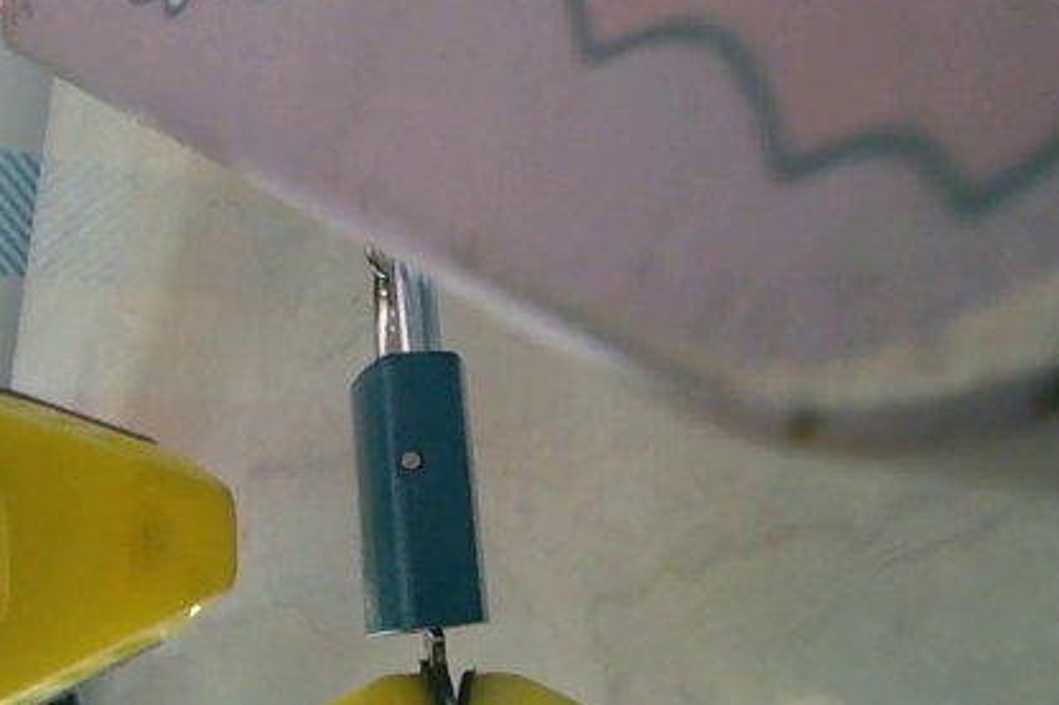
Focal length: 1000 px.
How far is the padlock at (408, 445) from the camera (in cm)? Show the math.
Actual size ≈ 1.2 cm
Edges: (354, 449), (468, 442)
Size in the image = √((468 - 354)² + (449 - 442)²) = 114 px
Depth = focal length · actual size / size in the image = 1000 · 1.2 / 114 = 10.5 cm
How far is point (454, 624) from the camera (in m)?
0.09
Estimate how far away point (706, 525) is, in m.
0.14
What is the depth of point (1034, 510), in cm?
10.3
